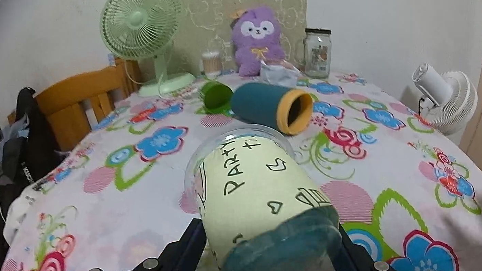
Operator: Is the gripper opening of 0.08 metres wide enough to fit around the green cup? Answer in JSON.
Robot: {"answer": true}
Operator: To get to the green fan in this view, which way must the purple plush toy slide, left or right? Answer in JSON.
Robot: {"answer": "left"}
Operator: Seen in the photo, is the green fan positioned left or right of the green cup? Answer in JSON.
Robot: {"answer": "left"}
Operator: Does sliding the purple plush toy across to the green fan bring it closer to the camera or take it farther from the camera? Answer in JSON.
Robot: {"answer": "closer"}
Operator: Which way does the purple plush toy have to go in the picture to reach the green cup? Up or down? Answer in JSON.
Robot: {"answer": "down"}
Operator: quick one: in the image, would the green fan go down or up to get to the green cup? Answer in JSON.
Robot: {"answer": "down"}
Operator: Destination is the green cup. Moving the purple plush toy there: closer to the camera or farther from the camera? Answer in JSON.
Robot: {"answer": "closer"}
